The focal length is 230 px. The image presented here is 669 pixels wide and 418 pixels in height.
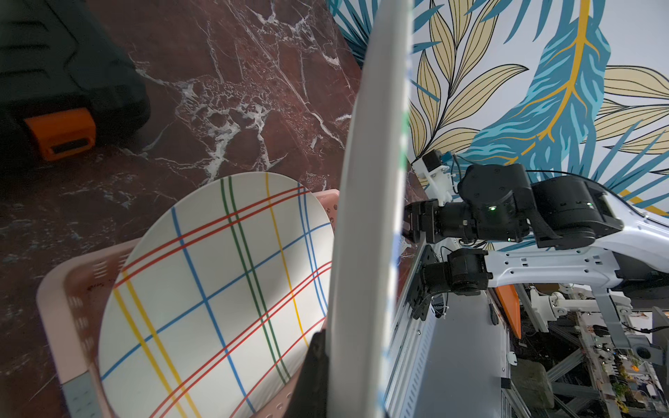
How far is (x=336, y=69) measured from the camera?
603 millimetres

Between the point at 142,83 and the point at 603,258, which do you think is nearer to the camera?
the point at 142,83

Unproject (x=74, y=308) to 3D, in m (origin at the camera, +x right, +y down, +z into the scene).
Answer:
(-0.176, 0.064, 0.158)

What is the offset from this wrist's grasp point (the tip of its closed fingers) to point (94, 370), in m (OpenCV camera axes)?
(-0.154, 0.047, 0.055)

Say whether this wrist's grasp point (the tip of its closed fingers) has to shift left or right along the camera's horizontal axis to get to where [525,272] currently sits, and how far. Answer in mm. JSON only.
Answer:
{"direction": "right", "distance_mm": 377}

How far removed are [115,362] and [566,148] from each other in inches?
34.57

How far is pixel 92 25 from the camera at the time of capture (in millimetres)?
200

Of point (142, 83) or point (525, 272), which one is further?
point (525, 272)

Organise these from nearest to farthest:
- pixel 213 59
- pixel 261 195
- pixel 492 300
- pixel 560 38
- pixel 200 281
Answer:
1. pixel 200 281
2. pixel 261 195
3. pixel 213 59
4. pixel 560 38
5. pixel 492 300

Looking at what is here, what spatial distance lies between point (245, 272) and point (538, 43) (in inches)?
29.26

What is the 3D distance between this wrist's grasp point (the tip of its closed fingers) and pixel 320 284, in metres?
0.250

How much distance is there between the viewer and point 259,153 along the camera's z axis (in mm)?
372

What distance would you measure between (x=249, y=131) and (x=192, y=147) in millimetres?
92

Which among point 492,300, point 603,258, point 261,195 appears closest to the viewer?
point 261,195

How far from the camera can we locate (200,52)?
0.351 metres

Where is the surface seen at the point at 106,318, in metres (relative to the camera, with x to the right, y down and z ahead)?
(-0.154, 0.070, 0.158)

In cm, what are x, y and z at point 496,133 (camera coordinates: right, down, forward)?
(44.6, -19.3, 64.3)

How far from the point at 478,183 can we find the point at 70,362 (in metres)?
0.401

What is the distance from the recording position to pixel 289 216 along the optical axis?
0.926 feet

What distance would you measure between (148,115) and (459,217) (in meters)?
0.427

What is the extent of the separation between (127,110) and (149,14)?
200 mm

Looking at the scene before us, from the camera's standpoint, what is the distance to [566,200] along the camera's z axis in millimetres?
300

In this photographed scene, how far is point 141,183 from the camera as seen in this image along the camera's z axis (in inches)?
10.08

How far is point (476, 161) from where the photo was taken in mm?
701

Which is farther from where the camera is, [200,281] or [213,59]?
[213,59]

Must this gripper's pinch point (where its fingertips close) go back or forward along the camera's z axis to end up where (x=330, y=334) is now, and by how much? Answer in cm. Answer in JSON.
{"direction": "back", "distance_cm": 2.0}

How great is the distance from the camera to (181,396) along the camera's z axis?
208mm
